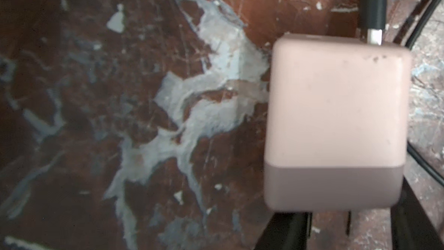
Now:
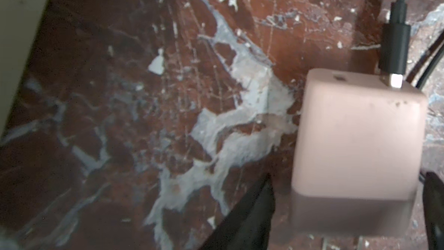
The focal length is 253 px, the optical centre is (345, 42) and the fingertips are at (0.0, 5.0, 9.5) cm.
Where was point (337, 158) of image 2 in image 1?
[312, 119]
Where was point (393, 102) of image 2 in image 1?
[370, 58]
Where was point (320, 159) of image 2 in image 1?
[291, 124]
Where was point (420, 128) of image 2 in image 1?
[403, 87]
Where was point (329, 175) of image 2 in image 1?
[303, 142]
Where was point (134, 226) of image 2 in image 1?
[93, 199]
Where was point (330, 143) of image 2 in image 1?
[302, 105]
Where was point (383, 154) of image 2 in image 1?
[362, 116]
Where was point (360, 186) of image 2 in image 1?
[338, 151]
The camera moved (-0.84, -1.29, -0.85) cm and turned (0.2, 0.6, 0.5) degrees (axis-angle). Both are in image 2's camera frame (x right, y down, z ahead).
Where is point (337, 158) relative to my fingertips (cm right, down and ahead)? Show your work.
In image 1: (312, 119)
Lens distortion: small, but non-square pixels can throw off triangulation
Depth by eye ≈ 7.8 cm
Right of the camera ≈ -0.2 cm
Down from the camera ≈ 3.4 cm
From the fingertips = (right, down, depth) - fingertips = (-0.2, 3.4, 7.8) - (0.0, 5.0, 9.5) = (-0.2, -1.6, -1.7) cm
Between the fingers? no
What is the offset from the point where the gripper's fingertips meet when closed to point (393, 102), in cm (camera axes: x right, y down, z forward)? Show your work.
In image 1: (370, 58)
Lens distortion: small
Without the rotation = (370, 58) rotated by (-0.2, -0.6, -0.5) degrees = (367, 59)
Shift in y = 59 - 102 = -43 px
Pixels from centre = 59 - 42 = 17 px
Depth = (focal length * move down - pixels from centre * move ahead) / shift = (253 * (-1.29) - 17 * (-0.85)) / (-43) = (-326.37 - (-14.45)) / (-43) = -311.92 / (-43) = 7.3 cm
Right of the camera = (x - centre x) * depth / focal length = (393 - 345) * 7.3 / 253 = 1.4 cm
Down from the camera = (y - centre y) * depth / focal length = (102 - 42) * 7.3 / 253 = 1.7 cm
From the fingertips = (right, down, depth) - fingertips = (1.4, 1.7, 7.3) - (0.0, 5.0, 9.5) = (1.4, -3.3, -2.2) cm
Between the fingers? no
